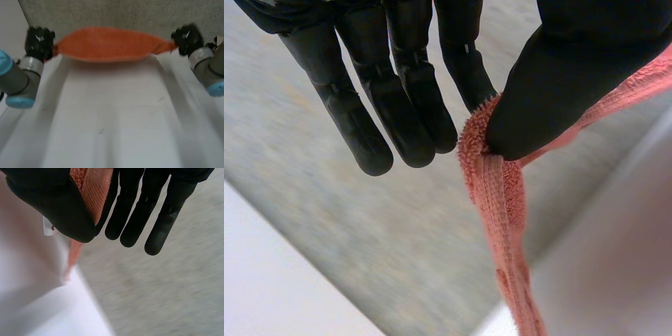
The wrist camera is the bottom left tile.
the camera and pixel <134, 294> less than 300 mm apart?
No
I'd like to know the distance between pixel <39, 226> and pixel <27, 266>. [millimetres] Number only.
196
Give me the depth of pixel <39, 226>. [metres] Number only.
0.479
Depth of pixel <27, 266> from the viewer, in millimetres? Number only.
334
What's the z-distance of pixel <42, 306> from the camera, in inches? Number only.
12.1
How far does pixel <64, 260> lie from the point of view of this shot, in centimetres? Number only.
51.6
